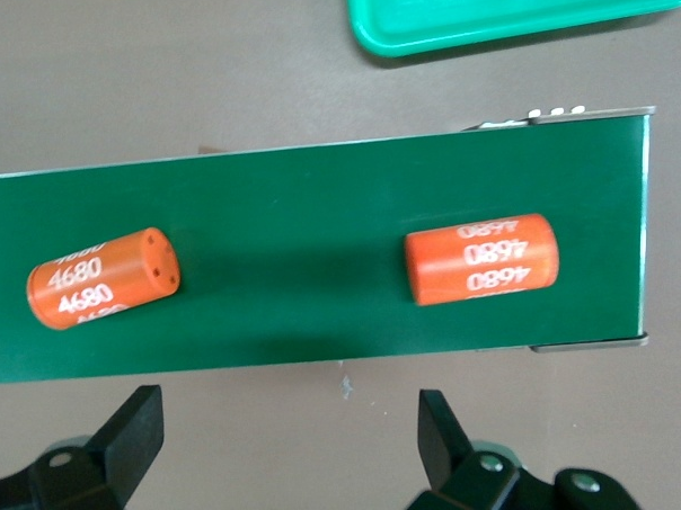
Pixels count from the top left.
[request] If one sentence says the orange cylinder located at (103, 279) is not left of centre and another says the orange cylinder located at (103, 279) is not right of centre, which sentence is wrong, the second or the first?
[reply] The first.
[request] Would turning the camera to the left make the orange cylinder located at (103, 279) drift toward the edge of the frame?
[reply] No.
